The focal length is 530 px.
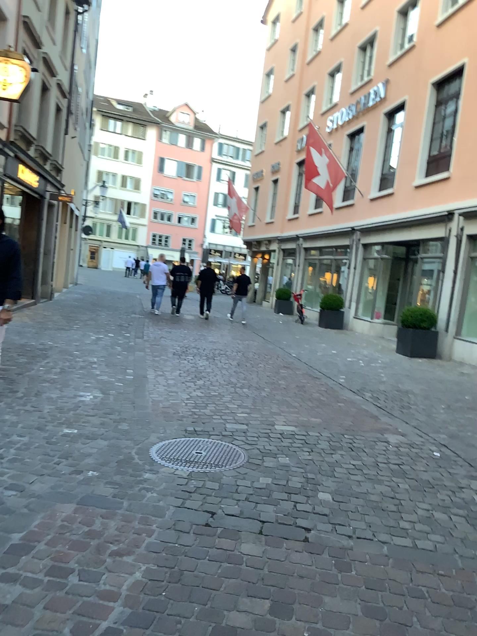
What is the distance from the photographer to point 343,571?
247 cm

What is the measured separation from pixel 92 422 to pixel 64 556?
6.51 ft

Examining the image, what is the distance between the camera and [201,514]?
292 centimetres

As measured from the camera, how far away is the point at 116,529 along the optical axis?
2652mm

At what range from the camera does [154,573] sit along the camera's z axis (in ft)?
7.52

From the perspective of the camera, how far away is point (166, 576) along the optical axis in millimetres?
2283

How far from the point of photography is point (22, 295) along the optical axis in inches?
177

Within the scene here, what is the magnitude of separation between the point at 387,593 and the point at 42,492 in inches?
75.0

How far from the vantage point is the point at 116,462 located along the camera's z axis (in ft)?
11.7

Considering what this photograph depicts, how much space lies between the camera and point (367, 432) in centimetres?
484

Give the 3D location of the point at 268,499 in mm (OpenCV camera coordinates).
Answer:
(185, 1135, 3195)

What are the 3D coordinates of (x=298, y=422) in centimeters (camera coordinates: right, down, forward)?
(57, 104, 497)

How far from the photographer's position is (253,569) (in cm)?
241

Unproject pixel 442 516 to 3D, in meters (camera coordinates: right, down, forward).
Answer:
(1.25, 1.26, 3.24)
